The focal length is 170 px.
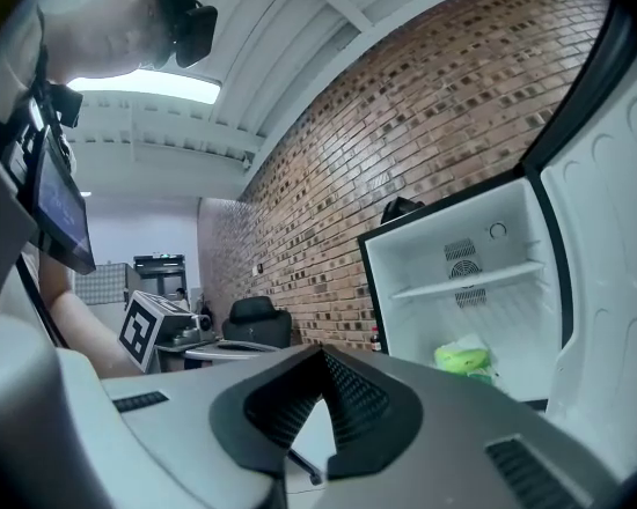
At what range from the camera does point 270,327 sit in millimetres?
1120

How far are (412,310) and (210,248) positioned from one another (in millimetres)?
4291

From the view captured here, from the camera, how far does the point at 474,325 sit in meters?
0.367

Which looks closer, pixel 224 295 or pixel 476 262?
pixel 476 262

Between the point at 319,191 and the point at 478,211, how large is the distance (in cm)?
87.0

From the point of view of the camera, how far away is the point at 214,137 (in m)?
1.406

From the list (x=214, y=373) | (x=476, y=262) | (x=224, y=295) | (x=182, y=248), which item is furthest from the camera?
(x=182, y=248)

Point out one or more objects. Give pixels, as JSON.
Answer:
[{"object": "white fridge door", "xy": [632, 307]}]

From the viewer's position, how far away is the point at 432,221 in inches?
12.64

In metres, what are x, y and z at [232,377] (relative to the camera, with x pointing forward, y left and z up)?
(0.063, 0.039, -0.055)

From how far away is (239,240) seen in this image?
209.8 cm

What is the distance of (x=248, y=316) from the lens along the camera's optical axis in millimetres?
1109

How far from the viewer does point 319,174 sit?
3.355ft

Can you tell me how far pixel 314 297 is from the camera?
1.084 metres

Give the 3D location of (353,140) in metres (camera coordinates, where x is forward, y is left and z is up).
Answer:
(0.825, -0.188, 0.614)

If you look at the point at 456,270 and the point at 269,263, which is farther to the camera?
the point at 269,263

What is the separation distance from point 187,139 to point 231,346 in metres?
2.305

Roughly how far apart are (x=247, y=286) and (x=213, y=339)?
1890 mm
